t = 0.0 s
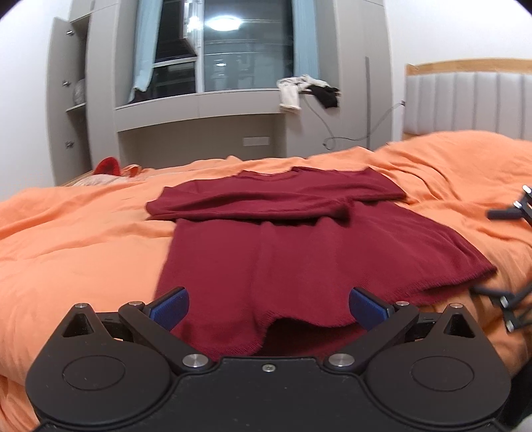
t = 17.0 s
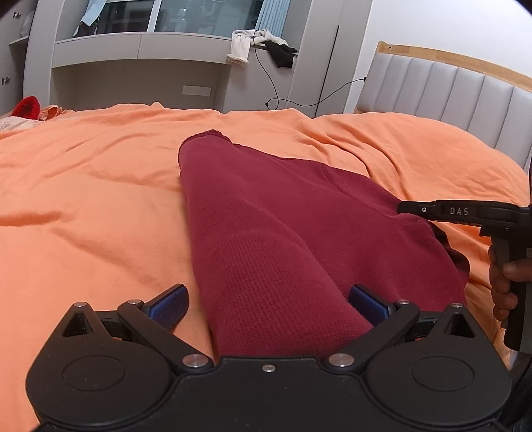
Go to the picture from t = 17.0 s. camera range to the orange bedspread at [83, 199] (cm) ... 18.7
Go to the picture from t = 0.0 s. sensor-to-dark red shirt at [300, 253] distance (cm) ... 23.5
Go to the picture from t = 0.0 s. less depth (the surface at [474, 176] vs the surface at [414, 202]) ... surface at [414, 202]
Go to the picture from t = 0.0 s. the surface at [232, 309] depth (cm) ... 15.3
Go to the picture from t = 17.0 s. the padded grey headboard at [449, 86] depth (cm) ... 81.9
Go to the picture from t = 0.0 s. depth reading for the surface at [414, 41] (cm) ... 133.8
